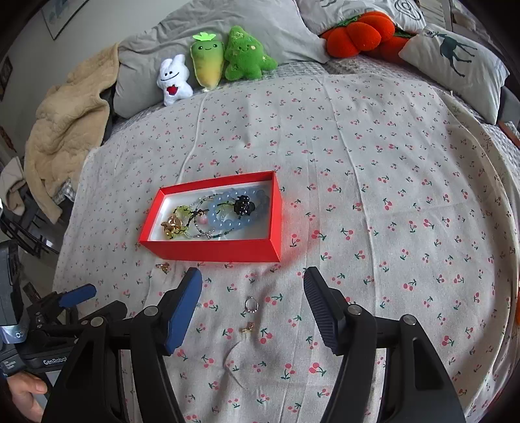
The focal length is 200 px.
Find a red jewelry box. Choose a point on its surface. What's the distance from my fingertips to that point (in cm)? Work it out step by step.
Where the fingertips would meet: at (256, 275), depth ≈ 12.9 cm
Red jewelry box: at (262, 250), depth ≈ 20.8 cm
Ahead = object depth − fingertip depth = 20.8 − 12.9 = 7.9 cm
Right of the fingertips ≈ 0.7 cm
Down from the fingertips ≈ -0.5 cm
Straight-line distance = √(ahead² + right² + down²) = √(7.9² + 0.7² + (-0.5)²) = 7.9 cm
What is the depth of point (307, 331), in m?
0.178
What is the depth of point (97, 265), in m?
0.305
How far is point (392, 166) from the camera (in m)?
0.249
